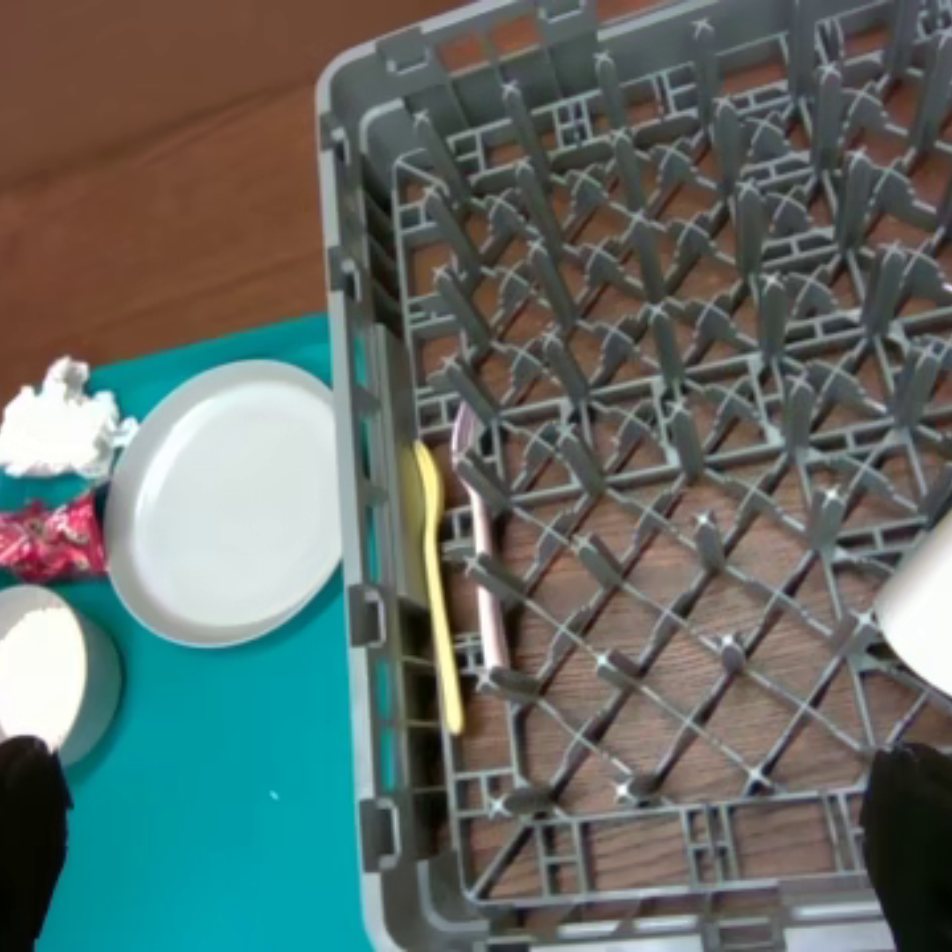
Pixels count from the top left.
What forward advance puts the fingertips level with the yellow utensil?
36.9 cm
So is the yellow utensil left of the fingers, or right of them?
left
